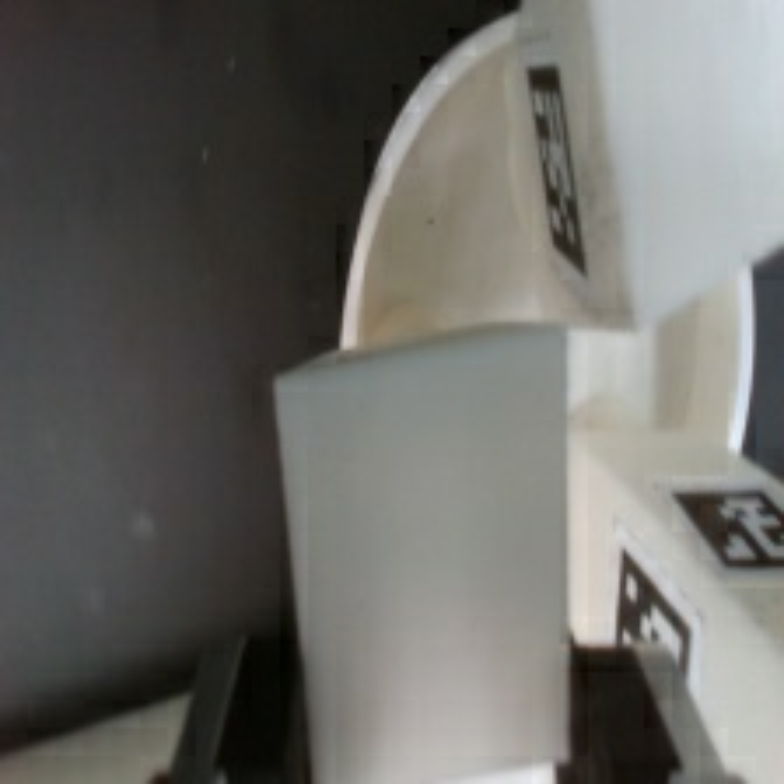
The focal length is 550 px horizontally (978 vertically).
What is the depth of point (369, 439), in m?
0.08
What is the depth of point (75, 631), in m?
0.18
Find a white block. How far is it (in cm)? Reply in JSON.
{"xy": [425, 484], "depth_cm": 7.9}
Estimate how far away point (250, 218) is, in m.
0.16
